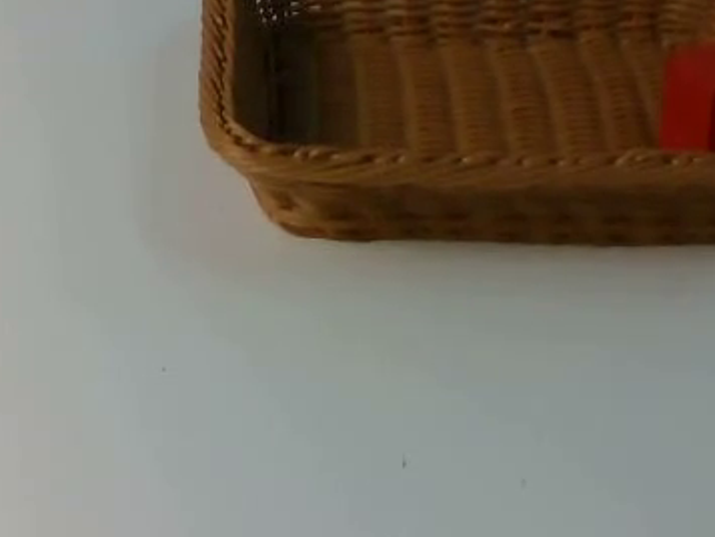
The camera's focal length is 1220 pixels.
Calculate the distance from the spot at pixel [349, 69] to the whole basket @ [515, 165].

16 cm

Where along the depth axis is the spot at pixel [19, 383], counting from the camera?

Somewhere near 50 cm.

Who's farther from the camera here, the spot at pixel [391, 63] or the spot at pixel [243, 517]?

It would be the spot at pixel [391, 63].

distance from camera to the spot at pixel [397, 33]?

That's 67 cm.

